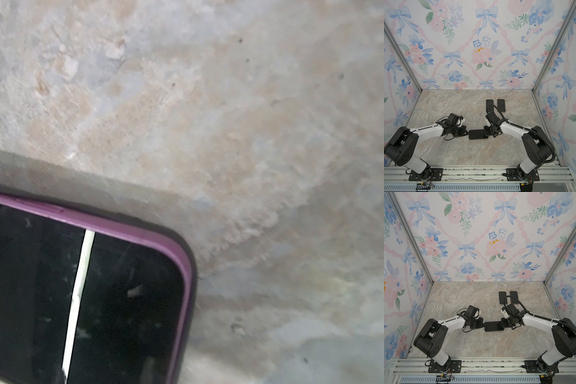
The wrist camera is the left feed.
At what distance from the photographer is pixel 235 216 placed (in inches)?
4.26

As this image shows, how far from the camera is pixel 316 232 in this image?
0.107 m

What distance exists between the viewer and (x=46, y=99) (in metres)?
0.107

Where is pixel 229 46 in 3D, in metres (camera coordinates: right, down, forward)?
(0.009, -0.039, 0.101)

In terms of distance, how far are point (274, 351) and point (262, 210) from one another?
0.139ft

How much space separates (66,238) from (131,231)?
0.020m

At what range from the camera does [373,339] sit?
11.1 cm

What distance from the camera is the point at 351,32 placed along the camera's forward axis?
0.099 m

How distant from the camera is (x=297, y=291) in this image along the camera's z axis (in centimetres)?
11.0

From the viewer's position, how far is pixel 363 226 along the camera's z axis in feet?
0.348

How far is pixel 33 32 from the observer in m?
0.103

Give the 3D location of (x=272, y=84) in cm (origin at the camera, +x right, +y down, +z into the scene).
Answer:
(2.0, -2.8, 10.2)

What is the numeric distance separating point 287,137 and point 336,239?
1.20 inches

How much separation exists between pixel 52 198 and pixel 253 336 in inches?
3.15

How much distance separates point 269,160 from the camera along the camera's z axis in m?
0.105

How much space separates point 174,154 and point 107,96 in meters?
0.028

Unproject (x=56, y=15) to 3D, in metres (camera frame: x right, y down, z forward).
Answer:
(-0.045, -0.055, 0.102)
